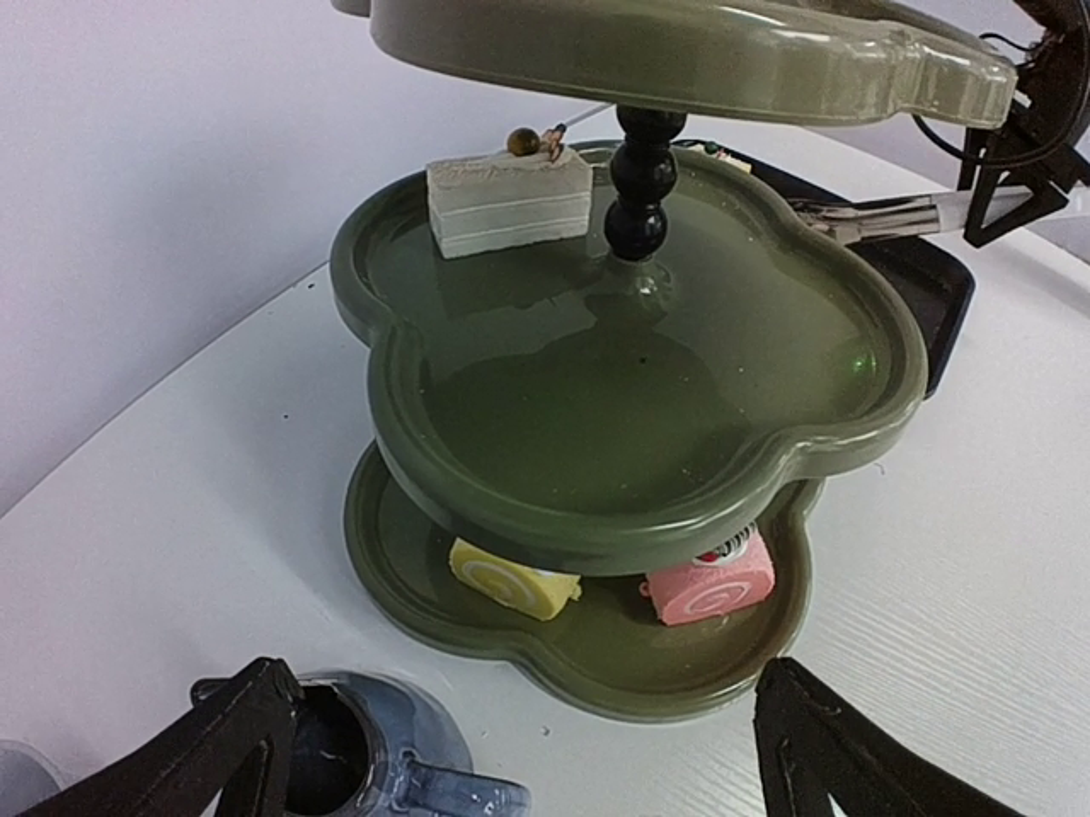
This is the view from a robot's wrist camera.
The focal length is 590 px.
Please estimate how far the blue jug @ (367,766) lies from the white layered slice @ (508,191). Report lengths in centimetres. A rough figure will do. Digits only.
22
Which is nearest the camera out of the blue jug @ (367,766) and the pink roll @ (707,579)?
blue jug
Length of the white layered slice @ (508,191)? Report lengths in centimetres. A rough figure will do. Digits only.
7
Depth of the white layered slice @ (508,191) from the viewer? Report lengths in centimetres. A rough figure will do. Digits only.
23
